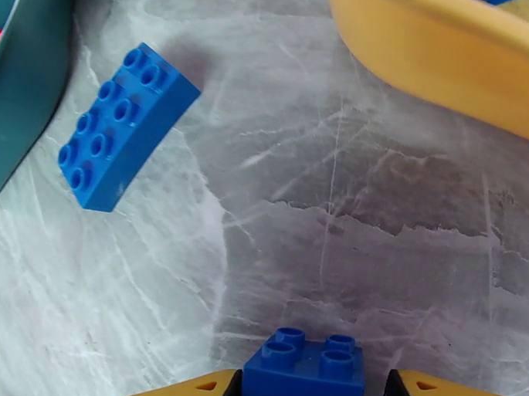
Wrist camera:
Operator: Coming at the blue lego near (136, 107) from the side opposite the gripper: is that from the left or right in the image?
Robot: left
Operator: With the gripper at the image centre, which of its sides is less likely to bump the yellow tub near (524, 66), left or right?
Robot: left
